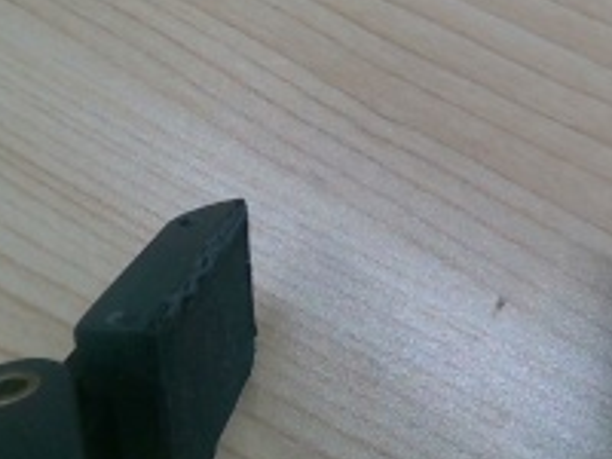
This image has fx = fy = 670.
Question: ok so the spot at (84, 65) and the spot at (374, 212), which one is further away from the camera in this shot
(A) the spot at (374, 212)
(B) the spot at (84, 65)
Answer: (B)

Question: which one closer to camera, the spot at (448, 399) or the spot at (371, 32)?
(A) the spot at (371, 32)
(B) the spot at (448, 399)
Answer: (B)

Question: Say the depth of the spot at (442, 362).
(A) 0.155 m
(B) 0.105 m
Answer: (B)

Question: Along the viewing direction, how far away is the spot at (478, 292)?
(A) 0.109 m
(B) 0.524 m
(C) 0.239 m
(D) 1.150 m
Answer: (A)

